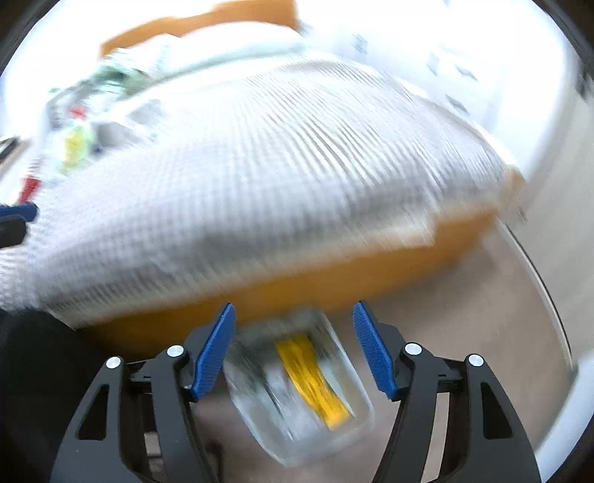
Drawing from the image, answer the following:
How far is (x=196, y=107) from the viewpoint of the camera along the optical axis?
1.425ft

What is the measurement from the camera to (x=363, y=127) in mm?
331

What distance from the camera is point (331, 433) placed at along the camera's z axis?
36.8 centimetres

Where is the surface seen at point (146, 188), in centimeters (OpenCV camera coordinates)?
(-18.5, -7.2, 23.3)

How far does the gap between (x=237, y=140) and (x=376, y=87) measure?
20.91 inches

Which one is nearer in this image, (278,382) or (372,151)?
(372,151)

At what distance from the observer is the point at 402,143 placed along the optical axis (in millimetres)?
298

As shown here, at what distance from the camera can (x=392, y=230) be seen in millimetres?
280

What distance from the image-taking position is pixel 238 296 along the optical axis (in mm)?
332

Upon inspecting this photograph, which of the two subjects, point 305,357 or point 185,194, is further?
point 305,357

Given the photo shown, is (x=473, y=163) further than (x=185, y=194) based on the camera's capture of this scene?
Yes

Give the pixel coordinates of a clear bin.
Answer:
(297,390)

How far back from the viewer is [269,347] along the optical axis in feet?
1.60

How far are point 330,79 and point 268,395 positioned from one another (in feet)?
2.98

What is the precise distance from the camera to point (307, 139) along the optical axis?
0.967 ft

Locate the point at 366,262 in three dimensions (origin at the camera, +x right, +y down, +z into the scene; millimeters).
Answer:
(119, 27, 374)

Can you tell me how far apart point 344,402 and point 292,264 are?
1.188 ft

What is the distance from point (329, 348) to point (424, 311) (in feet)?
1.22
